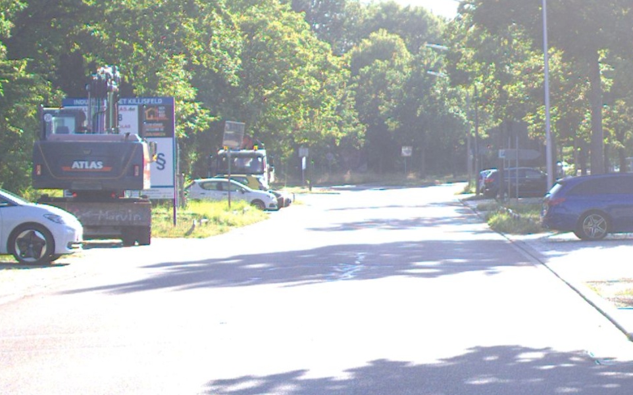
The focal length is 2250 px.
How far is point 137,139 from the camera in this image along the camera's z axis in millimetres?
51342

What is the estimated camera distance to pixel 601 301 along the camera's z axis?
1054 inches

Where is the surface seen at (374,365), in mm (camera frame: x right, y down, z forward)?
(462, 1336, 17987)

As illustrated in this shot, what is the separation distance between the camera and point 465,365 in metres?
18.0

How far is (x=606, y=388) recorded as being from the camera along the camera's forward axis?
1597 centimetres

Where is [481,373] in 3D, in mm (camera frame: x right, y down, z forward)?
(1270, 1350, 17315)

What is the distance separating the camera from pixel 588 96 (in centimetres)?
7209

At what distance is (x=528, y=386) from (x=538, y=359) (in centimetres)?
252

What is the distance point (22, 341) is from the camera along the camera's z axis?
22.1m

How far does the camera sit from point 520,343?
67.1ft

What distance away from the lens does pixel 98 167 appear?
50786 mm

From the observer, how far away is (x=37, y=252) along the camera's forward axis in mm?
39596

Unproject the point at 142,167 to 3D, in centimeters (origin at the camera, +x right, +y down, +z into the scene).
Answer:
(-391, -67, 5093)
